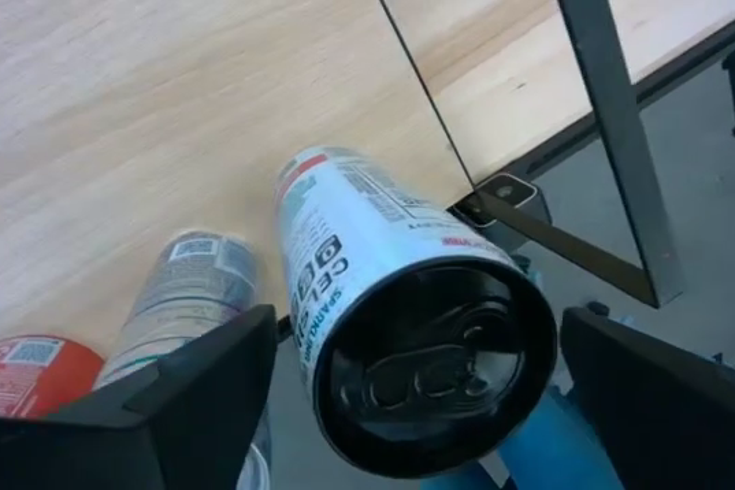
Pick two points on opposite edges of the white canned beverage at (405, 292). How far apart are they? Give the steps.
Physical size ~ 6.0 cm
Edge pixels: (318, 417), (456, 220)
Apparent size = sqrt((456 - 318)**2 + (417 - 220)**2) = 241 px
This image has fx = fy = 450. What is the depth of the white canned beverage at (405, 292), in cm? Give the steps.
Distance from the camera = focal length * physical size / apparent size = 450 * 6.0 / 241 = 11.2 cm
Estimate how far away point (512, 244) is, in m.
0.258
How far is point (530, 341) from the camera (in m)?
0.109
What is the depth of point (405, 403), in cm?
10.7
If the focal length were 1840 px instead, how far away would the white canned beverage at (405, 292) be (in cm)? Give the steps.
Distance from the camera = focal length * physical size / apparent size = 1840 * 6.0 / 241 = 45.8 cm
